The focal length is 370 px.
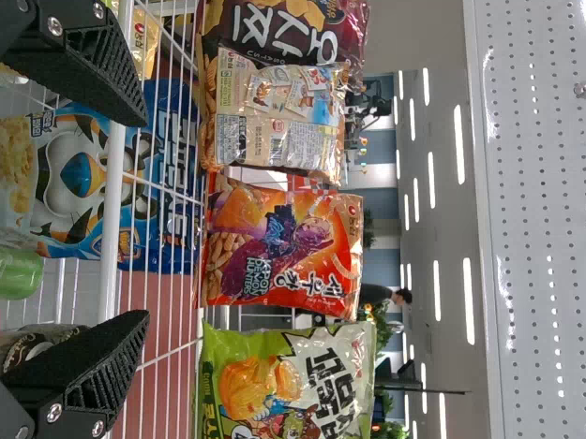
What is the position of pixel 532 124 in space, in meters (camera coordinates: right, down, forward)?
(0.299, -0.120, 0.455)

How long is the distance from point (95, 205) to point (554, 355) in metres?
0.58

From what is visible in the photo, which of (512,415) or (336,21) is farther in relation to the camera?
(336,21)

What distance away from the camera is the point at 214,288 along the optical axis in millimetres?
442

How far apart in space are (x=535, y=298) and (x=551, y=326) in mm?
36

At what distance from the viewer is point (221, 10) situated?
46.5 centimetres

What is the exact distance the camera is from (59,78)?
0.12 m

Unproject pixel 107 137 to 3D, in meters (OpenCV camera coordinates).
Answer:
(-0.236, -0.106, 0.469)

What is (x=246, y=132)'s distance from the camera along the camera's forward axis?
0.45 meters

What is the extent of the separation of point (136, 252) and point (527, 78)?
546 mm

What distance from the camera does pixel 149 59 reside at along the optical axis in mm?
572

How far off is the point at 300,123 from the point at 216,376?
32.3 centimetres

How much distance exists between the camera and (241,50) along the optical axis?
488 millimetres

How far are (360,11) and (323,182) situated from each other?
10.37 inches

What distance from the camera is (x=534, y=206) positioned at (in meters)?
0.45

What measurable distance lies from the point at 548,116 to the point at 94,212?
1.903 ft

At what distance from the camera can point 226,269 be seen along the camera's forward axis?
441mm

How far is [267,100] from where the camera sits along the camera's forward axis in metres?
0.46

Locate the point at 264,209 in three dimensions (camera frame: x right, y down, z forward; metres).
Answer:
(-0.035, -0.013, 0.461)
